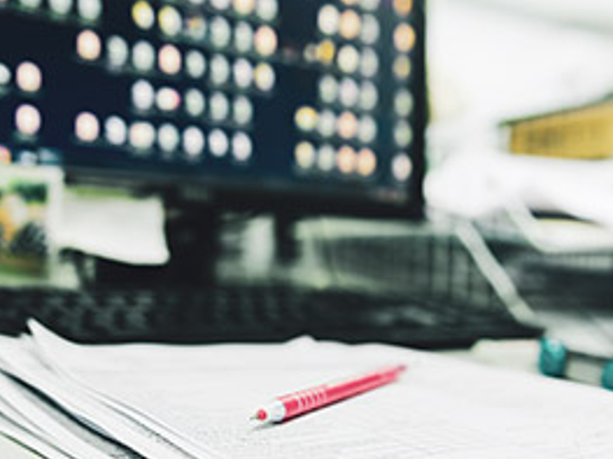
### Order the red pencil near (325, 394) and the keyboard near (189, 315) by distance to the camera: which is closest?
It's the red pencil.

### Ignore everything else; how wide is the red pencil near (325, 394)?
Probably around 0.9 cm.

